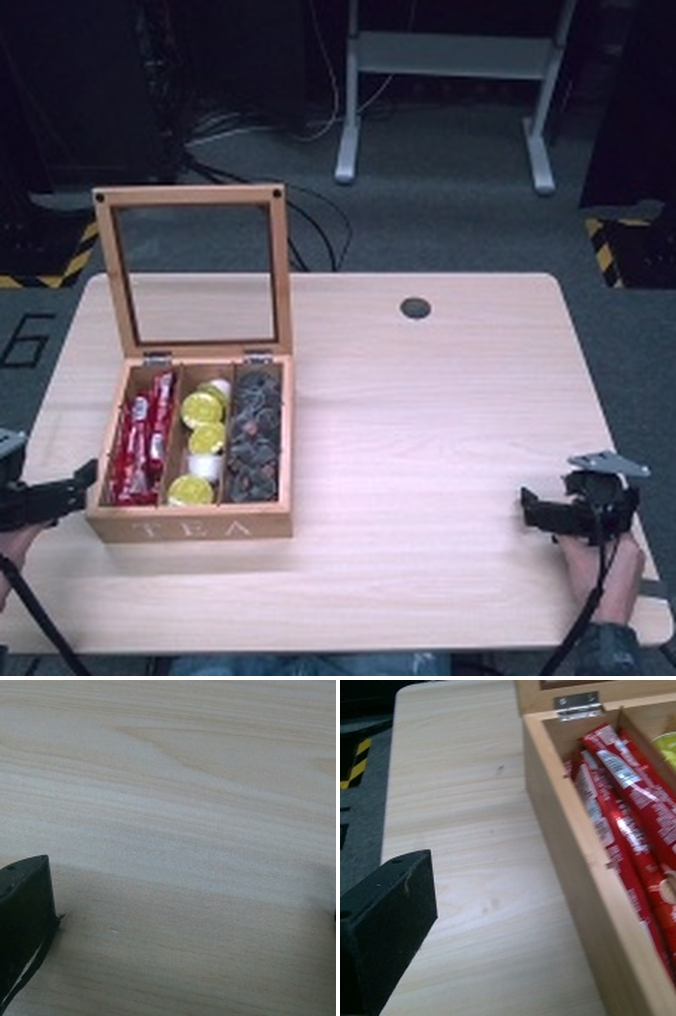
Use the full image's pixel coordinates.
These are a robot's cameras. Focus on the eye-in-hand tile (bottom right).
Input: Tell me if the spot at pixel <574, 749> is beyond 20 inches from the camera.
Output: No
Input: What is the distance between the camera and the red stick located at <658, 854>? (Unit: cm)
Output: 15.2 centimetres or so.
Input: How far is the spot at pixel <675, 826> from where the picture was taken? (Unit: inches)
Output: Maybe 5.8 inches.
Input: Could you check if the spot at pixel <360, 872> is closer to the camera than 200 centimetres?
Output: Yes
